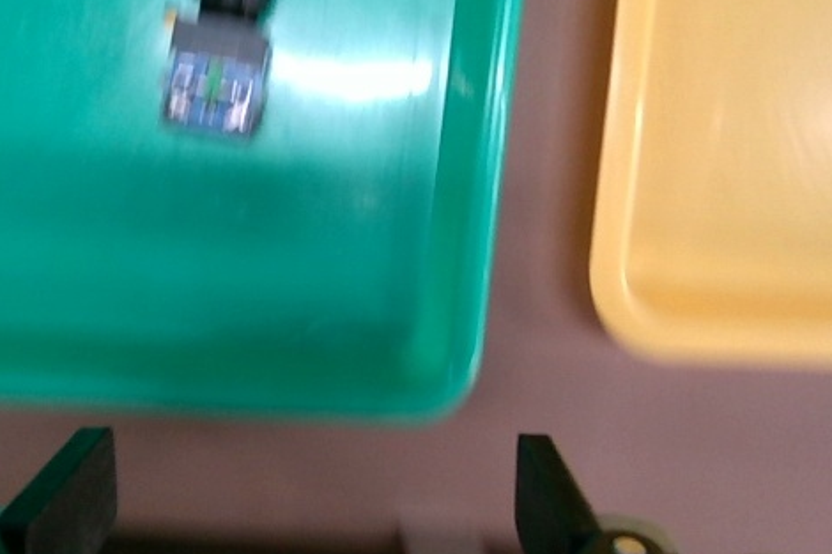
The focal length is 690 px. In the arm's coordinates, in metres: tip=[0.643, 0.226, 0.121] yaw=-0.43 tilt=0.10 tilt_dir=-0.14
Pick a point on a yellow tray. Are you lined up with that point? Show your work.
Yellow tray: pixel (762, 207)
Going straight down, the gripper lands at: (311, 319)
Error right in the image ≈ 0.196 m
Error up in the image ≈ 0.042 m
Image right, in the arm's axes = (cos(yaw), sin(yaw)) = (cos(-0.43), sin(-0.43)) = (0.909, -0.417)
Image up, in the arm's axes = (-sin(yaw), cos(yaw)) = (0.417, 0.909)
Move = error right * image right + error up * image up = 0.196 * (0.909, -0.417) + 0.042 * (0.417, 0.909) = (0.196, -0.044) m
Goal = tip + move = (0.643, 0.226) + (0.196, -0.044) = (0.839, 0.182) m
Distance to move = sqrt(0.196^2 + (-0.044)^2) = 0.201 m
Lined up (within 0.02 m)? 0.201 >= 0.02, so no
